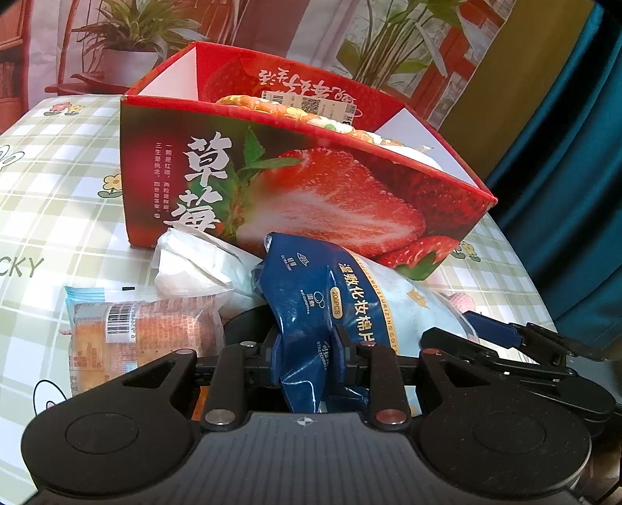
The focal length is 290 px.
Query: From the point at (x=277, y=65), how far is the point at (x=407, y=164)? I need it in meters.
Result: ~0.243 m
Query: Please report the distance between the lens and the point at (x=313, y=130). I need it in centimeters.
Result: The camera is 16.1 cm from the point at (x=313, y=130).
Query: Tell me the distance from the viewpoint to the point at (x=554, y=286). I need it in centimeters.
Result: It's about 43.6 cm away.
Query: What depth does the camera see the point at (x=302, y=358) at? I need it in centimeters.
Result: 13.6 cm from the camera.
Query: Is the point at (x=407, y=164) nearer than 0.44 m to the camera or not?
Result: yep
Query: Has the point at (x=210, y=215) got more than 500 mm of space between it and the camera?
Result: nope
